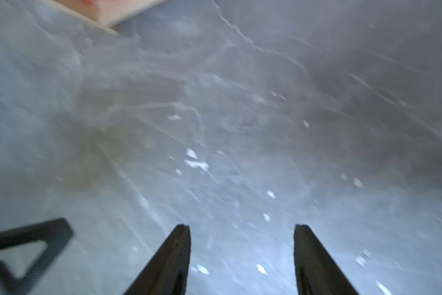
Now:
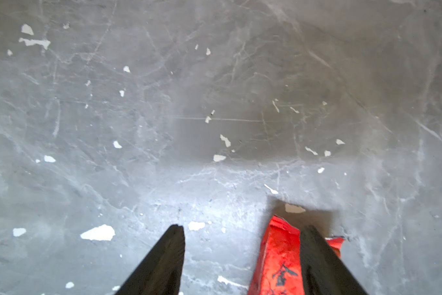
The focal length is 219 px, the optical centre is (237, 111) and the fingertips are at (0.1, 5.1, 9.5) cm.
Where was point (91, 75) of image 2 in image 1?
[239, 197]
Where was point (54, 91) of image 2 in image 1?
[209, 208]
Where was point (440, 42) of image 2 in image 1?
out of view
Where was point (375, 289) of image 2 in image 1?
out of view
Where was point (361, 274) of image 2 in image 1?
out of view
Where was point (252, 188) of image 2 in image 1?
out of view
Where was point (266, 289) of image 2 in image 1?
out of view
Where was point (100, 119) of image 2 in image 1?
[246, 239]
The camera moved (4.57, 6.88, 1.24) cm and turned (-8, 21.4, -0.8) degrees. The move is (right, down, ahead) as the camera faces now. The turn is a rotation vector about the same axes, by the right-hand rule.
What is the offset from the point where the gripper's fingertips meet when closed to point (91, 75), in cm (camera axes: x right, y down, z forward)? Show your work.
Match in image 1: (239, 197)
Lens distortion: small, but non-square pixels can throw off triangulation
Estimated depth: about 17.3 cm
Right of the camera: about -11.6 cm
Down from the camera: about -2.7 cm
From the fingertips = (right, down, depth) - fingertips = (-11.6, -2.7, 17.3) - (0.1, 5.1, 9.5) = (-11.7, -7.8, 7.8) cm
Would closing now pinch that exact spot? no
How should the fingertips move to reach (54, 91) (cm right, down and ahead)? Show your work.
Match in image 1: (209, 208)
Lens distortion: small, but non-square pixels can throw off triangulation
Estimated depth: about 17.3 cm
Right of the camera: about -14.6 cm
Down from the camera: about -1.5 cm
From the fingertips = (right, down, depth) - fingertips = (-14.6, -1.5, 17.3) - (0.1, 5.1, 9.5) = (-14.7, -6.6, 7.8) cm
Would closing now pinch that exact spot? no
